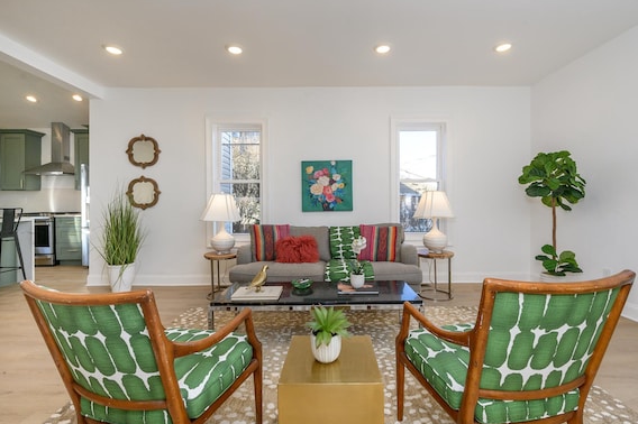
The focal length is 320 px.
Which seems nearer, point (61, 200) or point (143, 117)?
point (143, 117)

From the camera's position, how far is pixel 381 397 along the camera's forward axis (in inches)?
46.2

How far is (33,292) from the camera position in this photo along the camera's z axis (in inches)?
41.4

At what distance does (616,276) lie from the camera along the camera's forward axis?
1046 mm

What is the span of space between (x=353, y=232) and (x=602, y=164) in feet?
8.79

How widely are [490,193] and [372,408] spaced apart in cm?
396

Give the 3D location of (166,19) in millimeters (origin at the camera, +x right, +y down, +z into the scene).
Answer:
(-1288, -1632, 2763)

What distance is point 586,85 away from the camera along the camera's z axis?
346cm

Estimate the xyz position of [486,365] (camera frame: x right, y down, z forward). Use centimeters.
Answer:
(57, 52, 108)

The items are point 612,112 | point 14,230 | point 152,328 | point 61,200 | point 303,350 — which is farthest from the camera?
point 61,200

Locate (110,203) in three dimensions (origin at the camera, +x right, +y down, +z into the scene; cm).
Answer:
(-280, -11, 437)

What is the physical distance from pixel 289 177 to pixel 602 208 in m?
3.53

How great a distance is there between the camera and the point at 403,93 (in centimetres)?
436

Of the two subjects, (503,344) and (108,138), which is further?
(108,138)

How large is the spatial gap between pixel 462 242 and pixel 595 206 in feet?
4.85

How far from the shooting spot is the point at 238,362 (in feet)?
4.65

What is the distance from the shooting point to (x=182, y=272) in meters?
4.41

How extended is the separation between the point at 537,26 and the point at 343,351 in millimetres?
3282

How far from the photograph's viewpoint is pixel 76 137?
6.42 m

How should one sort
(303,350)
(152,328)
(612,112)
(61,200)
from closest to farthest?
(152,328) → (303,350) → (612,112) → (61,200)

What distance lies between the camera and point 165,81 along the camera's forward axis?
4128mm

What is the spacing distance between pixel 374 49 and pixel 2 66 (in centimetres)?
526
